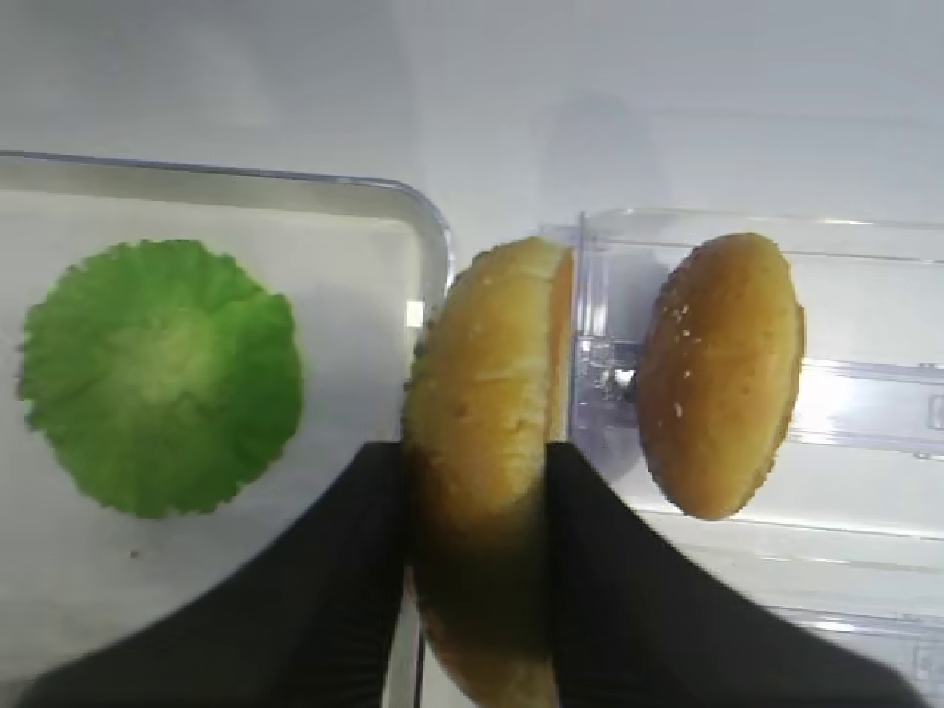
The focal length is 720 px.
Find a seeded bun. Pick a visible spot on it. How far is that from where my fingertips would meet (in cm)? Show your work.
Where the fingertips would meet: pixel (473, 479), depth ≈ 12.2 cm
Seeded bun: pixel (723, 350), depth ≈ 20.7 cm
Forward = object depth − fingertip depth = 20.7 − 12.2 = 8.5 cm
Right of the fingertips ≈ 7.1 cm
Down from the fingertips ≈ -2.0 cm
Straight-line distance = √(forward² + right² + down²) = √(8.5² + 7.1² + (-2.0)²) = 11.3 cm
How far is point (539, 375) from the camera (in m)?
0.12
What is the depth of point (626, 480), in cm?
29.9
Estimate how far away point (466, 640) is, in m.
0.11
